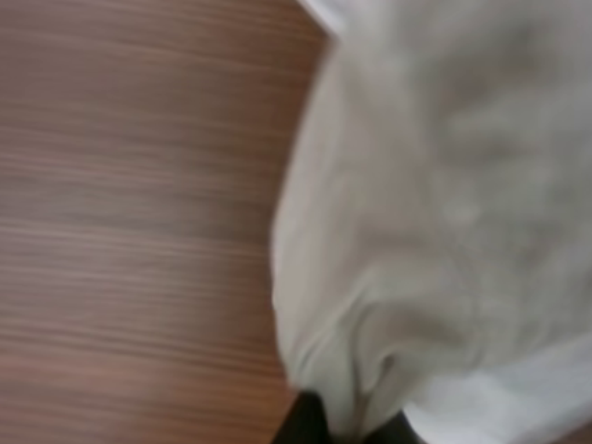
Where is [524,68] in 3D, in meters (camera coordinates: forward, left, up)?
(0.095, -0.051, 0.034)

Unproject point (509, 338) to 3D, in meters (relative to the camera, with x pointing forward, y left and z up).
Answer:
(0.130, -0.066, -0.036)

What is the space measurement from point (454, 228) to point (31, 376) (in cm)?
13.9

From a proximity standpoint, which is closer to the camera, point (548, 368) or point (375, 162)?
point (375, 162)

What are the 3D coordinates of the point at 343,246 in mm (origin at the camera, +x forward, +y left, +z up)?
(120, -13, -7)

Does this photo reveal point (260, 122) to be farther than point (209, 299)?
No

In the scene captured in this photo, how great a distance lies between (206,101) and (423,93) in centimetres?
4.9

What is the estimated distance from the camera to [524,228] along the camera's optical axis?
0.11 m

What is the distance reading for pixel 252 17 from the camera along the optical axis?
0.10 metres

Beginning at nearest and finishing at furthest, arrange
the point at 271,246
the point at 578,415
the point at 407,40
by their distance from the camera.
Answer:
the point at 407,40, the point at 271,246, the point at 578,415

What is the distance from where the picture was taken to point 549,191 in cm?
10.9

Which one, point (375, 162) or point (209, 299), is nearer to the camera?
point (375, 162)

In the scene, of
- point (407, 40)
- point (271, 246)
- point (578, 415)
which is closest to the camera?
point (407, 40)

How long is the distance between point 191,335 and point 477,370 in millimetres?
91

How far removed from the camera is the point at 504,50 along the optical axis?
94 millimetres

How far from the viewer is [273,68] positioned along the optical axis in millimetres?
101

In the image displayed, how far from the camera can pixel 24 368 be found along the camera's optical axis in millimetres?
150

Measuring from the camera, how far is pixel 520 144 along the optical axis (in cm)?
10.3

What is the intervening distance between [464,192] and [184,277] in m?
0.08

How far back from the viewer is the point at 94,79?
105mm

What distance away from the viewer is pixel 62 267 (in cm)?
13.0

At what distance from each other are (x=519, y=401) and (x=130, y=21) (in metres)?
0.16
